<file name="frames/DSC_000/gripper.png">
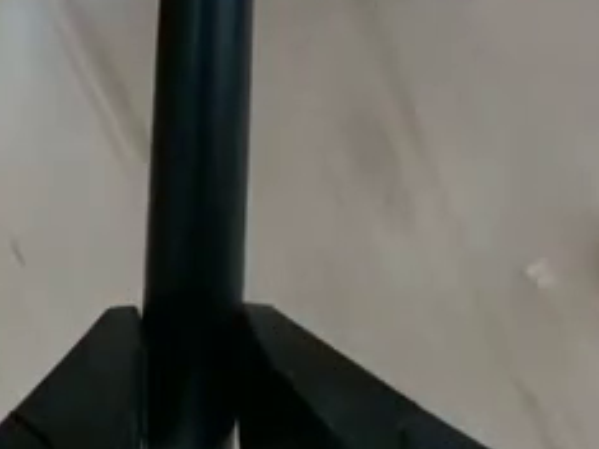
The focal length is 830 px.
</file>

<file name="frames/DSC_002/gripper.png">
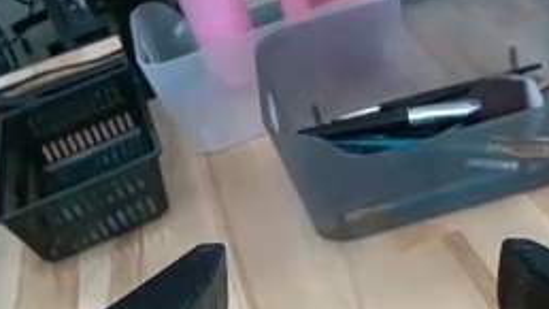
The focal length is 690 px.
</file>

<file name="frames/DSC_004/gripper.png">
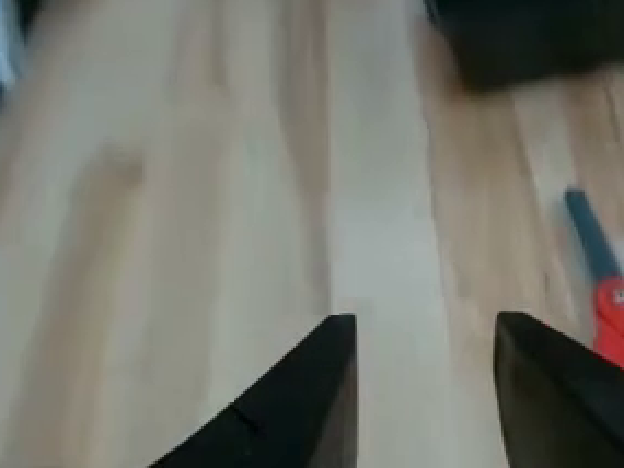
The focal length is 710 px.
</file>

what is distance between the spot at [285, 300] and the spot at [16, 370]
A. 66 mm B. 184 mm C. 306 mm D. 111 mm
D.
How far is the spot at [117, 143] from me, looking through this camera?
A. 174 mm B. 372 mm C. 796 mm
B.
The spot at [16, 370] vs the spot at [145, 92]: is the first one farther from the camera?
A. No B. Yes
A.
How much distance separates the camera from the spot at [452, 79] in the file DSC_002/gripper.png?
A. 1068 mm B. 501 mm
B.
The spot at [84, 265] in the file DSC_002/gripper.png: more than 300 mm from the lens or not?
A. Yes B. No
A.
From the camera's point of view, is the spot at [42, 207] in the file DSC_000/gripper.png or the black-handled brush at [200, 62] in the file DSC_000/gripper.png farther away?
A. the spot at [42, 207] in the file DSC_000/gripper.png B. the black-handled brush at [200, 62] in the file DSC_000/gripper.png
A.
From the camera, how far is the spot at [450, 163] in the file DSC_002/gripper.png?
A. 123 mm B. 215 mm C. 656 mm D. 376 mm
D.
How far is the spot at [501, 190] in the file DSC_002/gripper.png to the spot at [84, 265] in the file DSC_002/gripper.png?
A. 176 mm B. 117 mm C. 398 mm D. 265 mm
D.
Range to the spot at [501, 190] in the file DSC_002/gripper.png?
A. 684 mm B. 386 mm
B.
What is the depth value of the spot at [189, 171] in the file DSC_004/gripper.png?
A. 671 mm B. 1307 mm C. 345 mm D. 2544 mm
C.
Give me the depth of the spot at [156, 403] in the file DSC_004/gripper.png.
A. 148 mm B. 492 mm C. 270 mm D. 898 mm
C.
